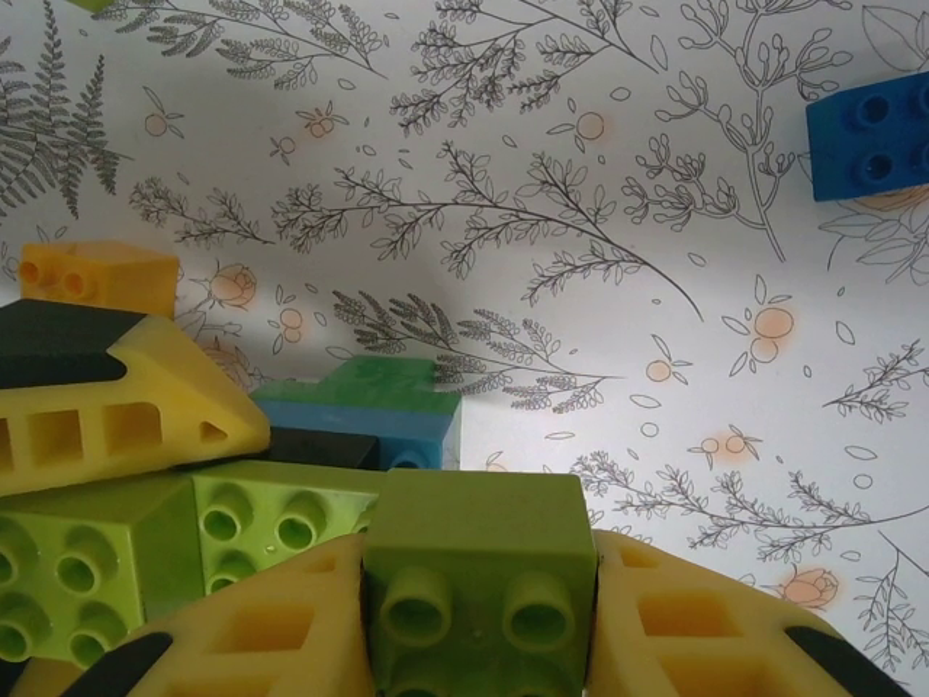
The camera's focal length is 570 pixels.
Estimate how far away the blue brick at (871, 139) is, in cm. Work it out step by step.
Physical size ≈ 3.1 cm
Endpoints: (864, 87), (879, 192)
Size in pixels = √((879 - 864)² + (192 - 87)²) = 106 px
Depth = focal length · physical size / size in pixels = 570 · 3.1 / 106 = 16.7 cm
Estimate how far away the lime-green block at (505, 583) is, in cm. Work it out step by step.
Physical size ≈ 3.2 cm
Endpoints: (366, 583), (594, 583)
Size in pixels = 594 - 366 = 228 px
Depth = focal length · physical size / size in pixels = 570 · 3.2 / 228 = 8.0 cm
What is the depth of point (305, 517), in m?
0.113
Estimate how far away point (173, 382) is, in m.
0.113
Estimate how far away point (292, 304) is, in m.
0.219
